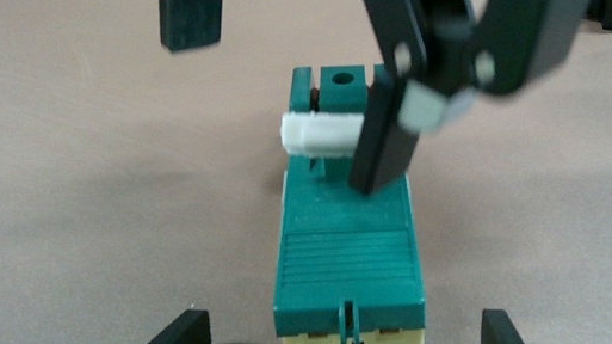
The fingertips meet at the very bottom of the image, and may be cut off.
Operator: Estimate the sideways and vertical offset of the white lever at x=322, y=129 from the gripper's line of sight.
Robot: 0.006 m to the left and 0.073 m up
